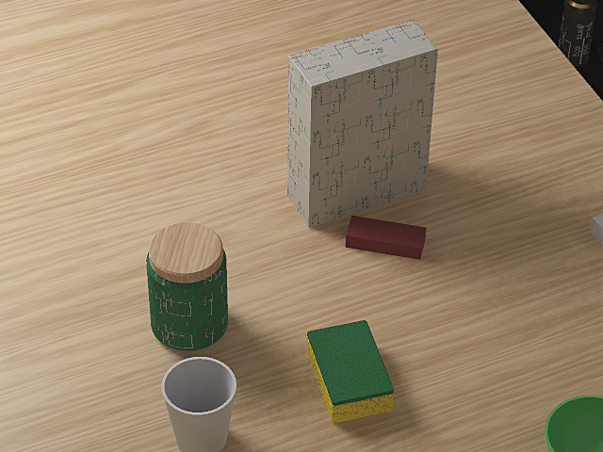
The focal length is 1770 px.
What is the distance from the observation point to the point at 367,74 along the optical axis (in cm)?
197.7

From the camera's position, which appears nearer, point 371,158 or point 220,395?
point 220,395

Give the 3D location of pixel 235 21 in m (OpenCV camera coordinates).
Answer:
(-0.090, -0.277, 2.384)

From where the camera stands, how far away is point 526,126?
7.353 feet

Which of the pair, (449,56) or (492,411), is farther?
(449,56)

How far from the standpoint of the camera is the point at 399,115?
204.5cm

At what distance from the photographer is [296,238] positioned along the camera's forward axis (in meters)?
2.10

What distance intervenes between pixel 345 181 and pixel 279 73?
11.07 inches

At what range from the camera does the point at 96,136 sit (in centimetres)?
222.0

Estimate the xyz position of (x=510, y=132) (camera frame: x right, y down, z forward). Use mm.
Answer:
(264, -119, 2233)

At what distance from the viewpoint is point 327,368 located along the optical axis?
6.263 ft

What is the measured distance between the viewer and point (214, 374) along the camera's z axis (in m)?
1.86

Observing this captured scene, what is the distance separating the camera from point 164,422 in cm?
190.1

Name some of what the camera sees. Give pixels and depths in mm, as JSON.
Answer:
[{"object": "sponge", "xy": [350, 371], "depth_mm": 1907}, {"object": "box", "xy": [360, 121], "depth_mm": 2024}]

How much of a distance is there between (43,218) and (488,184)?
54.2cm

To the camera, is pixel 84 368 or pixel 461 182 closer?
pixel 84 368

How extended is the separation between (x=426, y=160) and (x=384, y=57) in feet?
0.60

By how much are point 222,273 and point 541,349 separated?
371 millimetres
